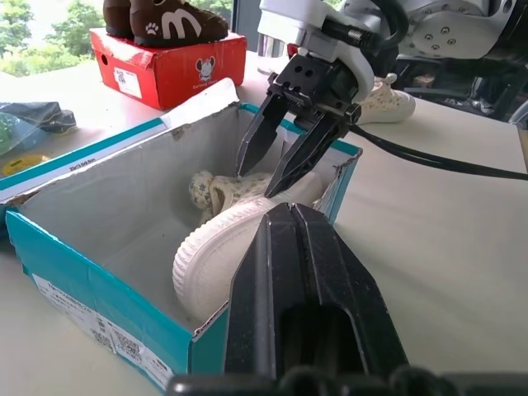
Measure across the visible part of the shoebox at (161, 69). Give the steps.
Actual size ≈ 23.8 cm
Edges: (99, 68), (243, 72)
Size in the image = sqrt((243 - 99)^2 + (72 - 68)^2) = 144 px
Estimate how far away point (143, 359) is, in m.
0.169
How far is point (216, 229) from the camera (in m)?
0.192
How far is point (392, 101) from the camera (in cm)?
51.2
